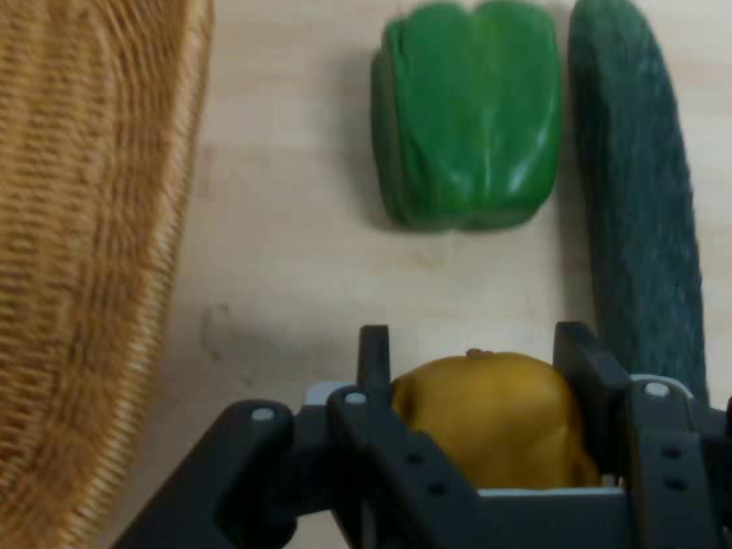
How far back from the lens is the green pepper seen at 471,112?
(A) 943mm
(B) 156mm
(C) 518mm
(D) 284mm
Answer: D
Which lies at a shorter distance from the camera: the spot at pixel 350,37 or the orange-yellow pepper seen at 493,413?
(A) the spot at pixel 350,37
(B) the orange-yellow pepper seen at 493,413
Answer: B
Depth reading at the spot at pixel 300,58?
(A) 348mm
(B) 73mm
(C) 160mm
Answer: A
